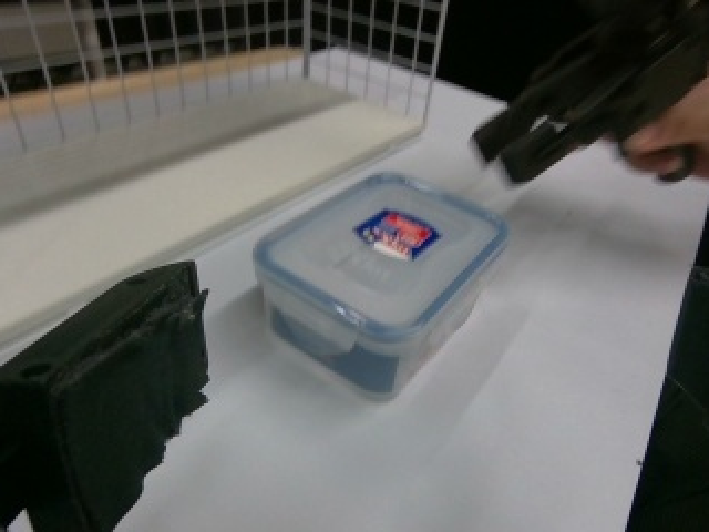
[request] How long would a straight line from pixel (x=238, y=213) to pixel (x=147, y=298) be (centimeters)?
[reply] 24.4 centimeters
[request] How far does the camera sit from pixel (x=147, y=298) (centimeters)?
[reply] 7.8 centimeters
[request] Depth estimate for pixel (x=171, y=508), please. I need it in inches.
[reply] 7.2 inches
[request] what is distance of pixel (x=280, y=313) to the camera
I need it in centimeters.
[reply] 23.2 centimeters
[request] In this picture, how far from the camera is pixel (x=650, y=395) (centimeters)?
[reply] 23.8 centimeters
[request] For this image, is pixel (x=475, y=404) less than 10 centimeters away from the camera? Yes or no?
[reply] no
